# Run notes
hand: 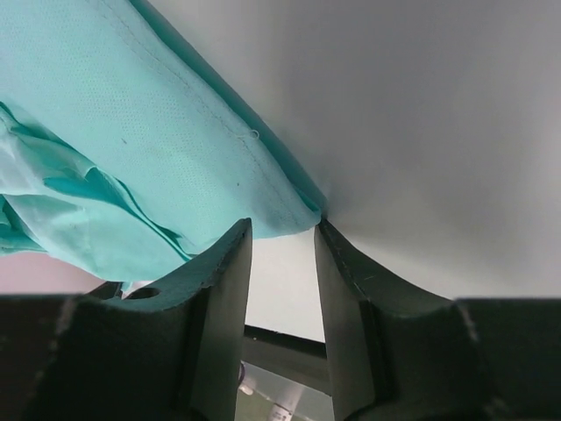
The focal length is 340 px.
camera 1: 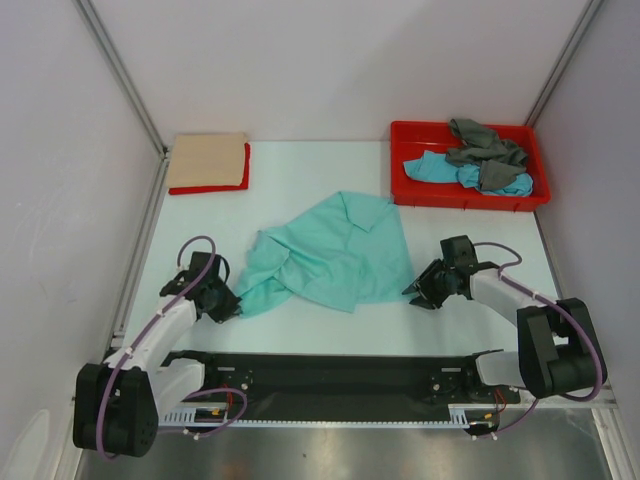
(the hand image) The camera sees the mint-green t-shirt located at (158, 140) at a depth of 149 mm.
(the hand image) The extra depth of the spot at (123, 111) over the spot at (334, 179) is 28 mm.
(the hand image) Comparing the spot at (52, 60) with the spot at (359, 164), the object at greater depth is the spot at (52, 60).
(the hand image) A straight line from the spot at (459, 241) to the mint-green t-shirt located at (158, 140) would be 125 mm long.
